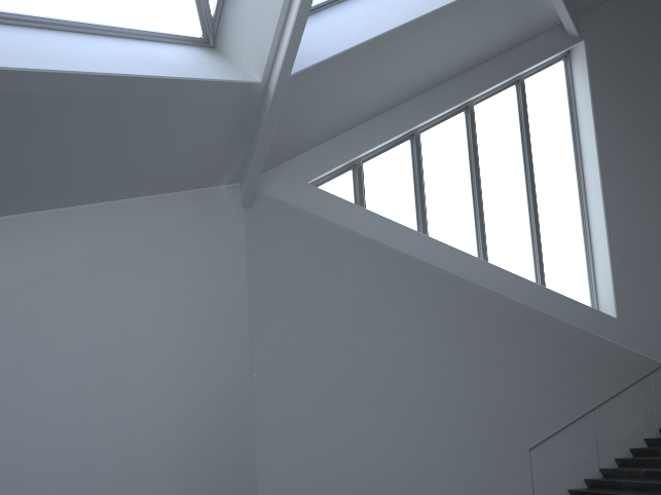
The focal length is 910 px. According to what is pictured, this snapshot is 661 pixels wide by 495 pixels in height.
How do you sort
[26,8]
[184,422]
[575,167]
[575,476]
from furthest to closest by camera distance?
[575,167], [575,476], [184,422], [26,8]

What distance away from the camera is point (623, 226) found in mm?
18696

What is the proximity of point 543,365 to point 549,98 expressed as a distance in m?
5.84

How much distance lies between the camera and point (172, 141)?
1276cm

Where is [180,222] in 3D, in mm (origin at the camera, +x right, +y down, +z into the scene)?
(-2257, -377, 13646)

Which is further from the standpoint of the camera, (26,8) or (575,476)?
(575,476)

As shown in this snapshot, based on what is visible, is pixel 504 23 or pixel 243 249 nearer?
pixel 243 249

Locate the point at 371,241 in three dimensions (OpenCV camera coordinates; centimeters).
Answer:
(73, -10, 1637)

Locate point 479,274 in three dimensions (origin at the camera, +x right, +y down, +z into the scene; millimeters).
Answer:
(2769, 513, 17098)

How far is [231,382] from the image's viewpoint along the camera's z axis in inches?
563

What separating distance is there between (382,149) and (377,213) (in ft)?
4.08

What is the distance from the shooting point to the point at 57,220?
11.3m

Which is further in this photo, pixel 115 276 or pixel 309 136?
pixel 309 136

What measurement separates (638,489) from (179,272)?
26.9ft

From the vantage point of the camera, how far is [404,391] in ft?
52.3

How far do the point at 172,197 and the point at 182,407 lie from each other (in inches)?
124

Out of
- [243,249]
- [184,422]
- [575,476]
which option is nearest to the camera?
[184,422]

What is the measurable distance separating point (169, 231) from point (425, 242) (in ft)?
17.6

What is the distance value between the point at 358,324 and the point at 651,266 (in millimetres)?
6713

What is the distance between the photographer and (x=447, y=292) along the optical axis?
659 inches

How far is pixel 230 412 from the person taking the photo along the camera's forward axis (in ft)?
46.4

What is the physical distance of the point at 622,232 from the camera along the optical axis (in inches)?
735

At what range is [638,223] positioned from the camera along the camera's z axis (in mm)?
18873
